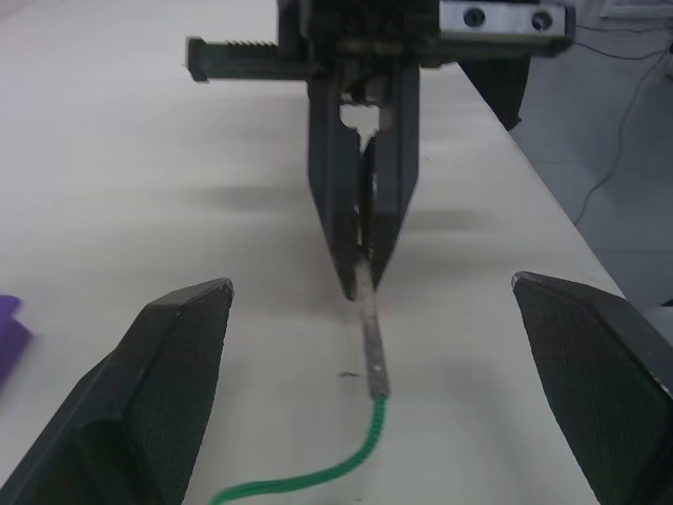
Prompt: Depth reading at pixel (x=279, y=404) (centimeters)? Round it.
Response: 12 centimetres

Prompt: Depth reading at pixel (x=373, y=318) (centimeters)? Round it.
Response: 12 centimetres

Prompt: Depth reading at pixel (x=577, y=368) (centimeters)? Round it.
Response: 8 centimetres

Prompt: Depth reading at pixel (x=307, y=416) (centimeters)? Round it.
Response: 11 centimetres

Prompt: Depth reading at pixel (x=618, y=467) (centimeters)? Round it.
Response: 6 centimetres

Prompt: Depth reading at pixel (x=355, y=84) (centimeters)? Round it.
Response: 13 centimetres

